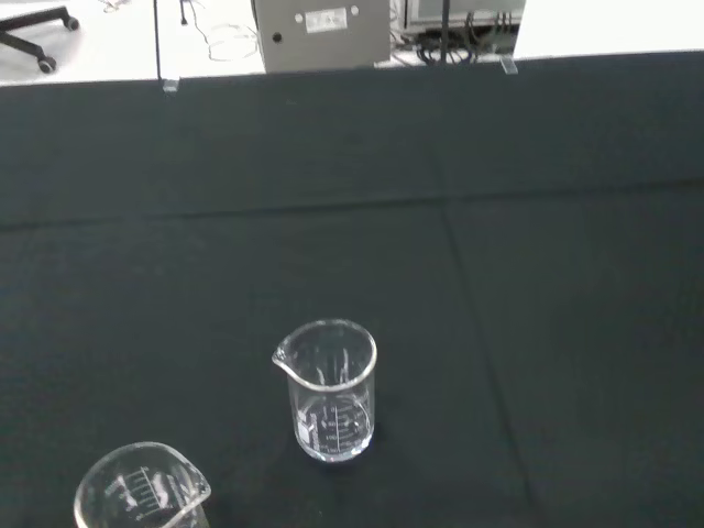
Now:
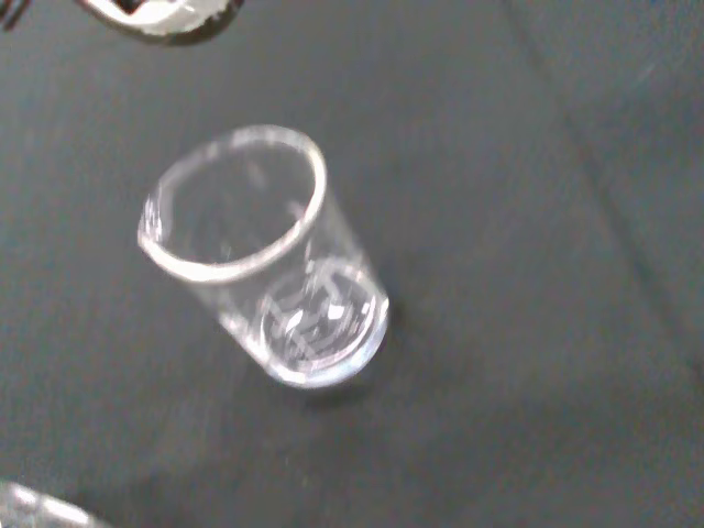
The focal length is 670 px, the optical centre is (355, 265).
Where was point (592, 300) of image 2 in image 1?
[481, 444]
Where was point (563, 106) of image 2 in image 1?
[481, 335]
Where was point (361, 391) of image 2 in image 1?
[354, 469]
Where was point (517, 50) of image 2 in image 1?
[461, 296]
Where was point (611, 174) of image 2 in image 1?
[500, 380]
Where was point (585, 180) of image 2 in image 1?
[487, 380]
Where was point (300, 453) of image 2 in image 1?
[317, 496]
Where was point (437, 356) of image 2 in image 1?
[398, 458]
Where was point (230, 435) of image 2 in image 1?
[276, 480]
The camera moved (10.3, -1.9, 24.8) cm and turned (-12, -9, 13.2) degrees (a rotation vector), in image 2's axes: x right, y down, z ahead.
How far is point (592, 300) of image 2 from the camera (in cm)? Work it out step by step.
In image 1: (481, 444)
Lens distortion: small
Without the rotation = (481, 444) rotated by (12, 9, -13.2) degrees = (611, 259)
Disparity in y = 259 − 300 = -41 px
Pixels from centre = 259 − 265 = -6 px
Depth = (focal length × move down − pixels from centre × move ahead) / disparity = (670 × (-1.9) − (-6) × 24.8) / (-41) = (-1273 − (-148.8)) / (-41) = -1124.2 / (-41) = 27.4 cm
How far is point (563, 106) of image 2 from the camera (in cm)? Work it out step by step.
In image 1: (481, 335)
Lens distortion: small
Without the rotation = (481, 335) rotated by (12, 9, -13.2) degrees = (592, 150)
Disparity in y = 150 − 106 = 44 px
Pixels from centre = 150 − 265 = -115 px
Depth = (focal length × move down − pixels from centre × move ahead) / disparity = (670 × (-1.9) − (-115) × 24.8) / 44 = (-1273 − (-2852)) / 44 = 1579 / 44 = 35.9 cm
